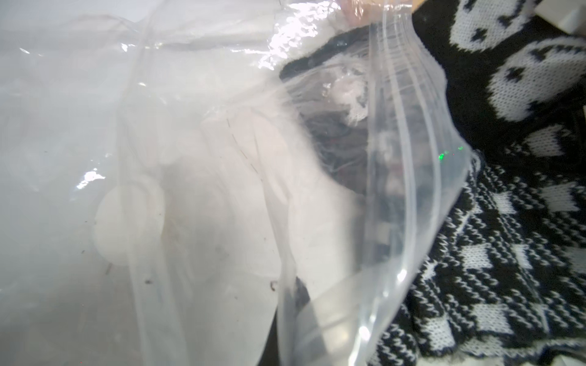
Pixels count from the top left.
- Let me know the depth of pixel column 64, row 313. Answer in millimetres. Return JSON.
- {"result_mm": 125}
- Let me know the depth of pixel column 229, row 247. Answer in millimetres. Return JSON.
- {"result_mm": 150}
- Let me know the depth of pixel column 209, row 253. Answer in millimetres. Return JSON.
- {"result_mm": 148}
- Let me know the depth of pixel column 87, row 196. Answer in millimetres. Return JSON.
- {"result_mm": 151}
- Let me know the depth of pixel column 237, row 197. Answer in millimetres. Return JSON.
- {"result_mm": 162}
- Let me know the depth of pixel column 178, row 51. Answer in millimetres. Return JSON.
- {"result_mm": 213}
